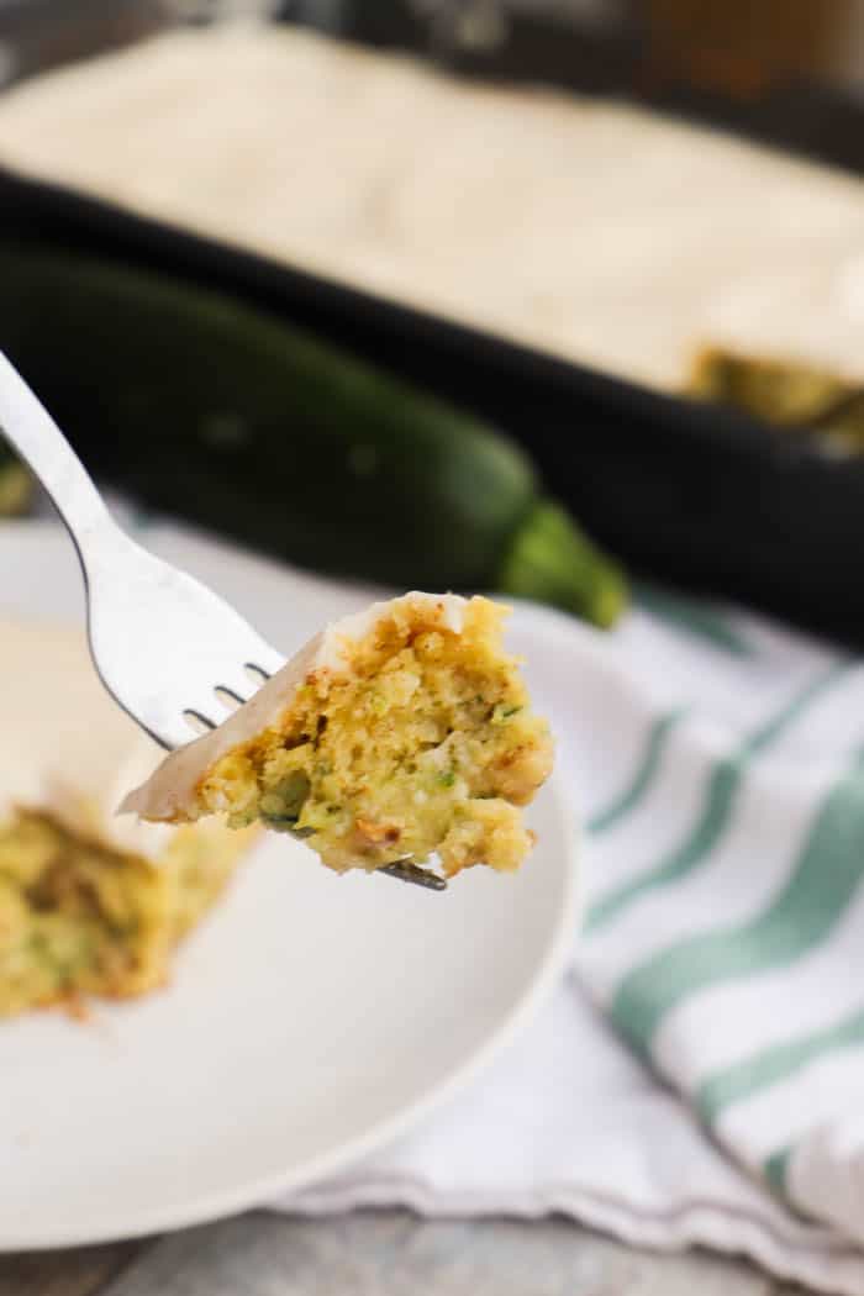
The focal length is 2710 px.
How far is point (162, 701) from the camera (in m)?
0.350
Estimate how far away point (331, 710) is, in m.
0.333
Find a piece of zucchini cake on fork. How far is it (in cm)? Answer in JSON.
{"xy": [380, 746], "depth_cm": 33.6}
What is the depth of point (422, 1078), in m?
0.422
